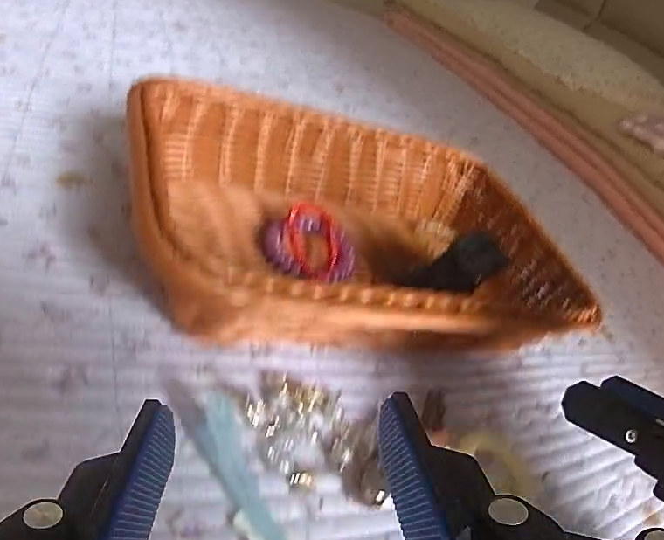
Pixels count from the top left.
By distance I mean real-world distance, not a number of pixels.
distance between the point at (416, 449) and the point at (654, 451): 131 millimeters
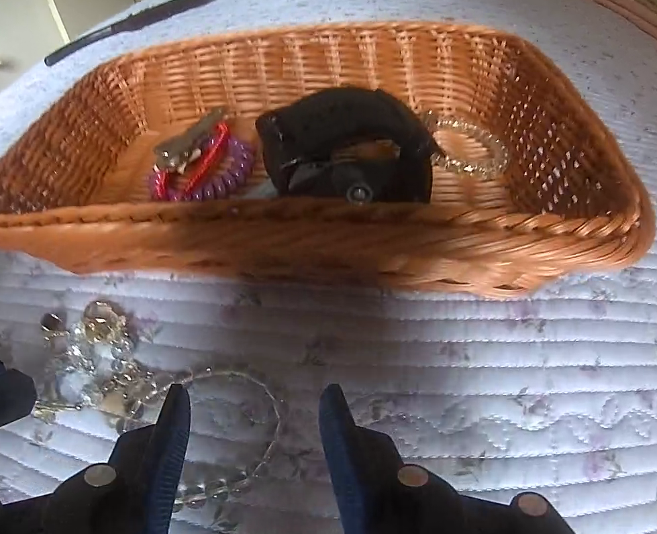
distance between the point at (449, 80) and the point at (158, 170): 182 millimeters
